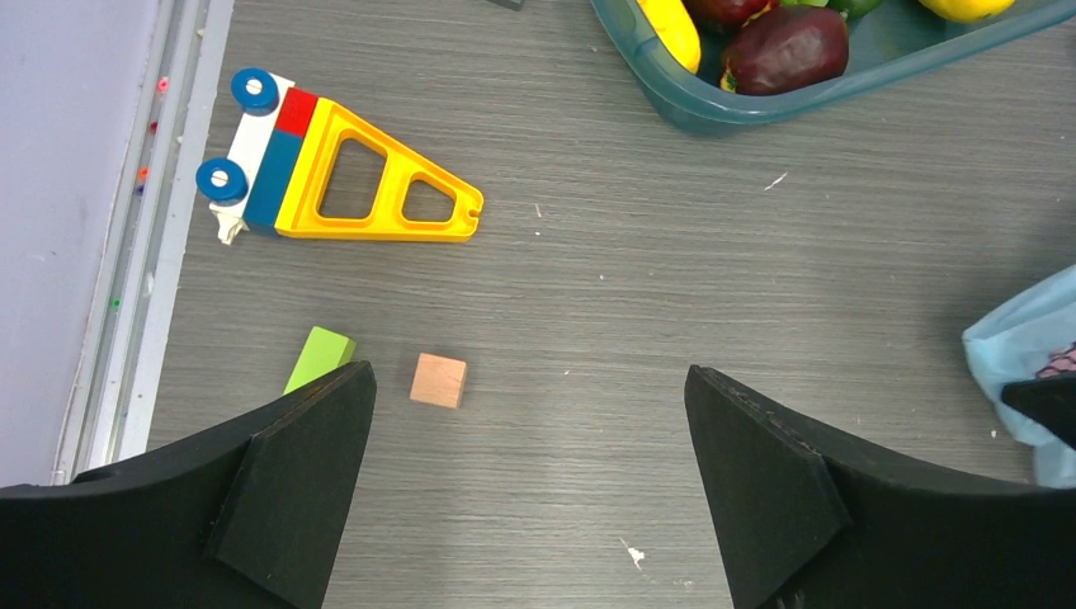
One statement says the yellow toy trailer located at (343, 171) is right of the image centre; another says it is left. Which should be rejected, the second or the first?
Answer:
The first.
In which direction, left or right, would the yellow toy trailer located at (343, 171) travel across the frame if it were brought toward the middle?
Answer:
Right.
